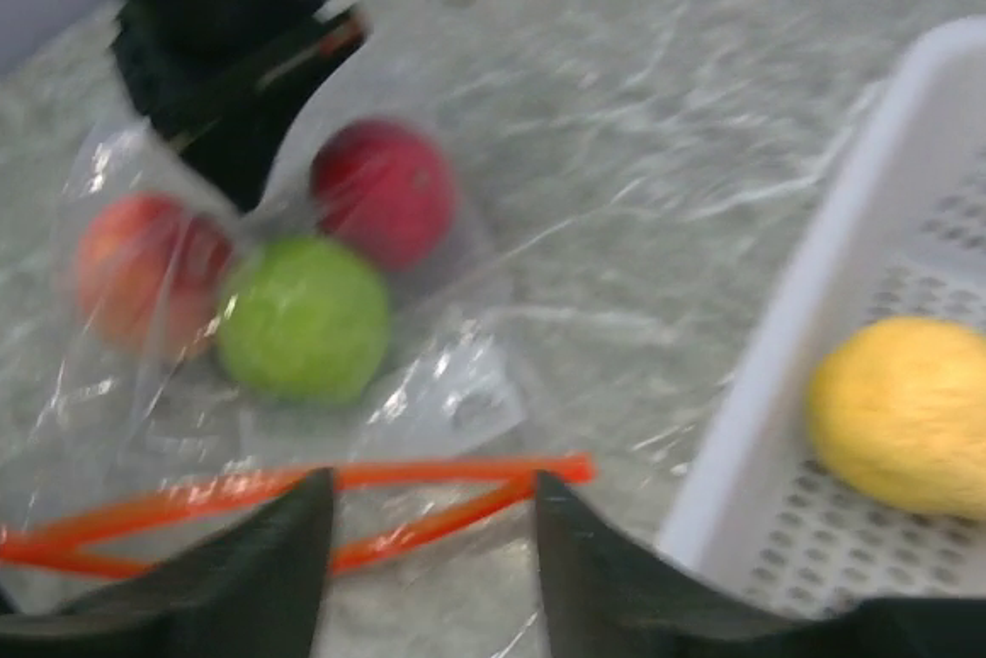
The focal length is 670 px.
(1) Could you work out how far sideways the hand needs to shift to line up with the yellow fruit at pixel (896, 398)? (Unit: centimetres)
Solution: right: 17.0
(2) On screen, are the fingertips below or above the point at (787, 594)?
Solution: above
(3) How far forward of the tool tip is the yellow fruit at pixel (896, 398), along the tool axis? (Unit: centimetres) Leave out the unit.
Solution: 8.0
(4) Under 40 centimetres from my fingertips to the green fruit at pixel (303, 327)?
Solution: yes
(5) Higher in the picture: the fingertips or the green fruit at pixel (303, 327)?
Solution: the green fruit at pixel (303, 327)
